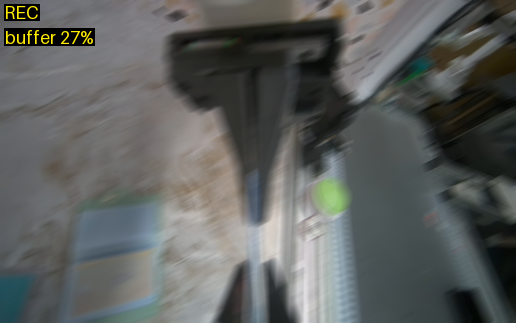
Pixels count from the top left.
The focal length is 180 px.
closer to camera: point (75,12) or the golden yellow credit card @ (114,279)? That's the golden yellow credit card @ (114,279).
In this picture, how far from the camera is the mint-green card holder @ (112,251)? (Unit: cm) 24.6 centimeters, roughly.
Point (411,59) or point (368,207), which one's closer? Point (411,59) is in front.
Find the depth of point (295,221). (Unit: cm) Approximately 36.6 centimeters.
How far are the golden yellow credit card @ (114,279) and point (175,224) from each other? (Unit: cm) Looks like 9.4 centimeters.
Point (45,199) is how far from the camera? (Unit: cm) Close to 25.7 centimeters.
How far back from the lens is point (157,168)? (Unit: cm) The depth is 32.5 centimeters.
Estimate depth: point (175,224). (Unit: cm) Its depth is about 29.3 centimeters.
